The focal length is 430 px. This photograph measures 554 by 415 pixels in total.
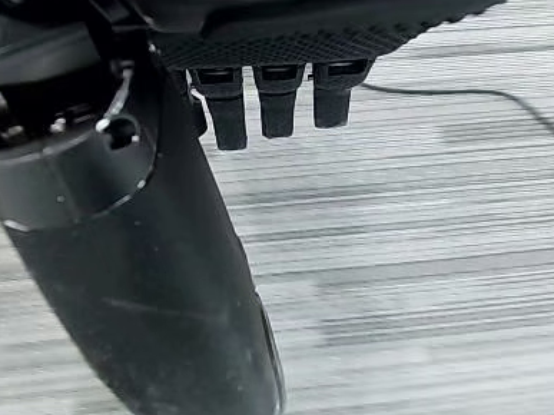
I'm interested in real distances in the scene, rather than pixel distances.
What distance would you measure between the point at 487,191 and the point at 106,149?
63.6 centimetres

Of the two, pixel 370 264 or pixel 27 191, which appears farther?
pixel 370 264

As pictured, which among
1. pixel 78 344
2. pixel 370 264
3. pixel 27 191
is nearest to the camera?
pixel 27 191

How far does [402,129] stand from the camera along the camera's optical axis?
0.59 metres

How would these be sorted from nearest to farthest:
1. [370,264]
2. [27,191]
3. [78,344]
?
[27,191] → [78,344] → [370,264]

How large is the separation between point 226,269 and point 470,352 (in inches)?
24.07

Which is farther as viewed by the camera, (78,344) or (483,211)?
(483,211)

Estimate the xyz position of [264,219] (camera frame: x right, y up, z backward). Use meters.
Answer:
(-0.018, -0.015, -0.555)

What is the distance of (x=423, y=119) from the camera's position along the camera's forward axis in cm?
59.9

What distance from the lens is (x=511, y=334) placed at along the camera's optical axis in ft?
2.02

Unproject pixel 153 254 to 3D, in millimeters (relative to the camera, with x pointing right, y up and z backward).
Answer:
(-18, -7, -62)

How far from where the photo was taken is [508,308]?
0.62 m

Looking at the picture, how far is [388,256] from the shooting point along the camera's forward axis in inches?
23.05

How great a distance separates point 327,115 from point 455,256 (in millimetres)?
506

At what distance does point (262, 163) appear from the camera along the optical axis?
1.827 ft

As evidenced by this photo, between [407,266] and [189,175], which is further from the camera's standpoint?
[407,266]

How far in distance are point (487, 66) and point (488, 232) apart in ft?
0.73

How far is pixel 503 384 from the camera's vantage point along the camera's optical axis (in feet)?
2.02

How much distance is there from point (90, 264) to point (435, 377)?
616 mm

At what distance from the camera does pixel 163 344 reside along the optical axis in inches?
2.95

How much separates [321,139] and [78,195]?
535mm

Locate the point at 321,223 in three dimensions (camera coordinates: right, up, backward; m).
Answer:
(0.055, -0.020, -0.569)

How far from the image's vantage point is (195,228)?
6.5 cm
